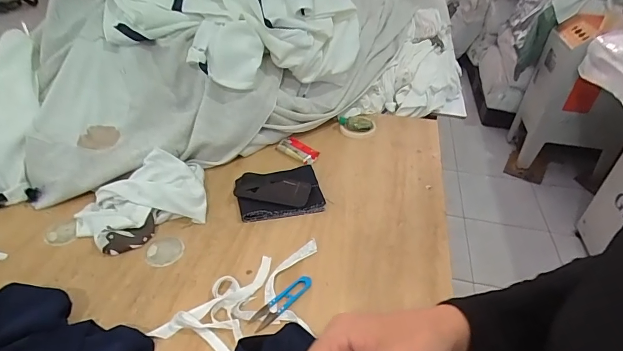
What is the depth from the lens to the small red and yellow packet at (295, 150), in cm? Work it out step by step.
Edges: (280, 140), (315, 160)
Physical size across the line of sight ≈ 9.5 cm
Size in the image = √((315 − 280)² + (160 − 140)²) = 40 px
Focal length ≈ 380 px
Distance from the camera = focal length × physical size ÷ size in the image = 380 × 9.5 ÷ 40 = 90.2 cm
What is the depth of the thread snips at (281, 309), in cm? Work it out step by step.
Edges: (255, 331), (311, 283)
Physical size across the line of sight ≈ 11.5 cm
Size in the image = √((311 − 255)² + (331 − 283)²) = 74 px
Distance from the camera = focal length × physical size ÷ size in the image = 380 × 11.5 ÷ 74 = 59.1 cm
